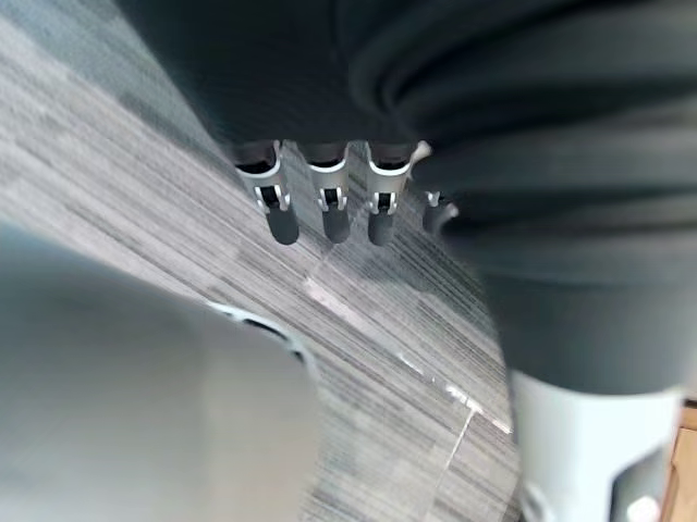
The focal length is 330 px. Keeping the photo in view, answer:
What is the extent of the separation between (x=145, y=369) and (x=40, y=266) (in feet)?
0.157

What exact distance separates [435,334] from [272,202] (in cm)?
55.3

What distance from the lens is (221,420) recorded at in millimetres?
114

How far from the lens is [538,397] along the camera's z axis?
6.8cm

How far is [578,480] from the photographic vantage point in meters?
0.067

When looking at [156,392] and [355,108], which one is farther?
[156,392]

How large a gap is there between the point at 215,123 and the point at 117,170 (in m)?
0.574

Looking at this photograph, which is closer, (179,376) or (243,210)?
(179,376)

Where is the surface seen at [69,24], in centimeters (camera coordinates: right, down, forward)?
(-48.3, -41.4, 54.4)

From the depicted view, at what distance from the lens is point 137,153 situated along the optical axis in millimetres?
538

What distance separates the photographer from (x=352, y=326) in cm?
60.5

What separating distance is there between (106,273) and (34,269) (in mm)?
21

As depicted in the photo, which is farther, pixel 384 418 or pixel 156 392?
pixel 384 418

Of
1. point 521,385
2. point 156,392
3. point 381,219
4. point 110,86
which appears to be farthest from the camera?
point 110,86

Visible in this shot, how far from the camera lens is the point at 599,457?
0.063 meters

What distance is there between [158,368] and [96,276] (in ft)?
0.137

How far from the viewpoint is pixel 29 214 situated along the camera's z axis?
482 mm

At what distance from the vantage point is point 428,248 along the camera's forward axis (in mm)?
655

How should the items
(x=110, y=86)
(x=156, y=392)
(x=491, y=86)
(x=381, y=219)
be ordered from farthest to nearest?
1. (x=110, y=86)
2. (x=381, y=219)
3. (x=156, y=392)
4. (x=491, y=86)

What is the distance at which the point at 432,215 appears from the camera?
15.2cm

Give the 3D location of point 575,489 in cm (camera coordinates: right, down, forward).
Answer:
(4.4, 4.5, 6.7)

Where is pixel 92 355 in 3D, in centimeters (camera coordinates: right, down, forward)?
(-7.8, 2.5, 9.7)

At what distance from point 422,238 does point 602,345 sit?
606mm
